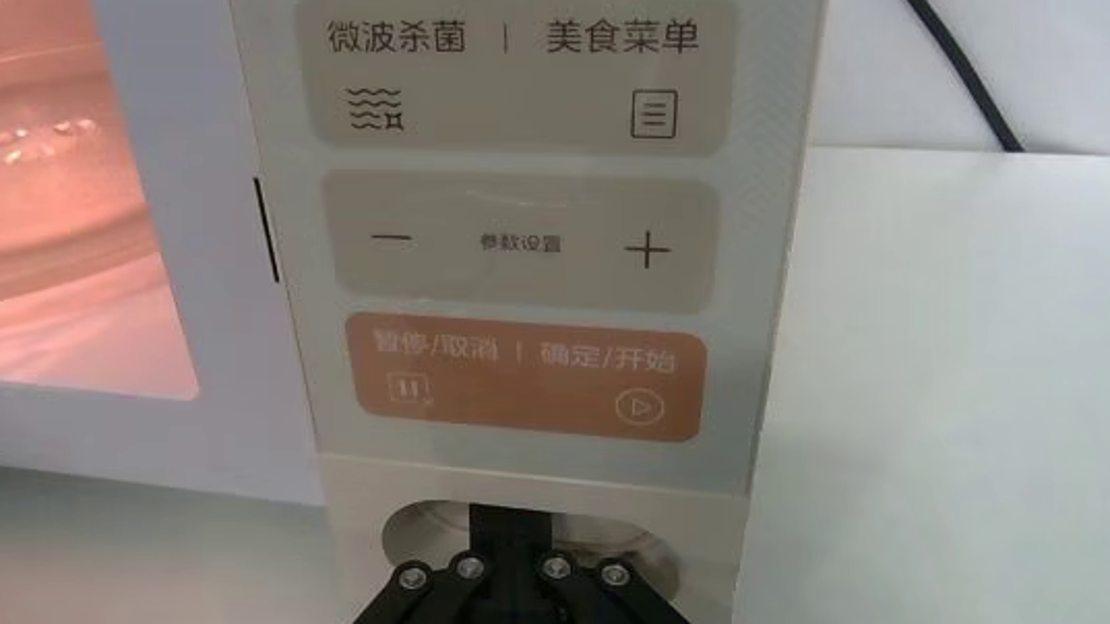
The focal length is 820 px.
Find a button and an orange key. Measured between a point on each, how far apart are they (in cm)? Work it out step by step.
Button: at (426, 385), depth ≈ 14.1 cm
Orange key: at (523, 381), depth ≈ 13.6 cm
Gap in the image plane ≈ 1.6 cm
Depth gap = 14.1 − 13.6 = 0.5 cm
Total distance = √(gap in the image plane² + depth gap²) = √(1.6² + 0.5²) = 1.7 cm
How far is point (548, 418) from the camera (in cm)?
13.9
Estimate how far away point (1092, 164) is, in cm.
37.4
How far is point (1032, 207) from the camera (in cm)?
34.5
